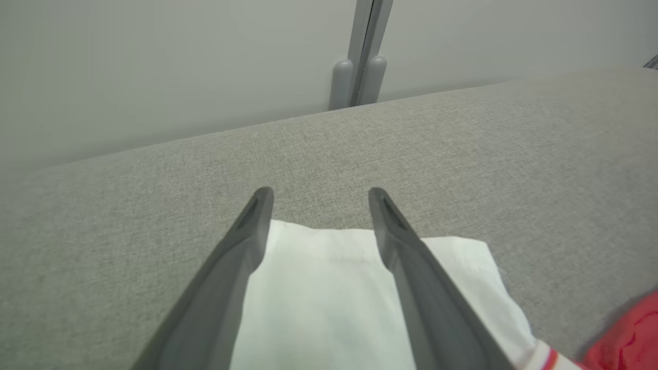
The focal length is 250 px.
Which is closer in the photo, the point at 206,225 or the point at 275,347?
the point at 275,347

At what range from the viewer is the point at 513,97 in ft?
0.818

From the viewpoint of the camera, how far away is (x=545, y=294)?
0.130 m

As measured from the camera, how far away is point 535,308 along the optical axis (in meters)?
0.125

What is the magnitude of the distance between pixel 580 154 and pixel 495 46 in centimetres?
43.5

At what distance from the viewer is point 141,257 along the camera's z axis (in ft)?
0.437

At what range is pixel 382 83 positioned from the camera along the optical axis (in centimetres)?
52.4

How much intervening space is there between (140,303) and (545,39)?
0.802m

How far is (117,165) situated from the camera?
176mm

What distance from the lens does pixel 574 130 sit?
219 millimetres

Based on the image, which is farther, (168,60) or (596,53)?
(596,53)

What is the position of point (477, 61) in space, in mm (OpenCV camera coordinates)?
(329, -255, 541)

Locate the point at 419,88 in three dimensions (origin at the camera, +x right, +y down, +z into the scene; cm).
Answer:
(20.4, -20.1, 56.1)

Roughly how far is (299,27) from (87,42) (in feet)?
0.949

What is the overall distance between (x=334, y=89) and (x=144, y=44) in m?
0.312

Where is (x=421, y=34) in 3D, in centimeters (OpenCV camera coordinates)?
(17.0, -26.2, 45.1)

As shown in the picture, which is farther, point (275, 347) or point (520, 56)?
point (520, 56)

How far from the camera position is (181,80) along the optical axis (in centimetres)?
39.4

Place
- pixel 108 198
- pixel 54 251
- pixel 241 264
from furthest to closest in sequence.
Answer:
pixel 108 198 → pixel 54 251 → pixel 241 264

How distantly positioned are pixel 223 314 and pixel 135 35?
0.419 m

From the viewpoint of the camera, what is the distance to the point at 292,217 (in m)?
0.151

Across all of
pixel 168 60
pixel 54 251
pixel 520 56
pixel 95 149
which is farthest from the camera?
pixel 520 56

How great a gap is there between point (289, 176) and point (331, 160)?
0.110 feet
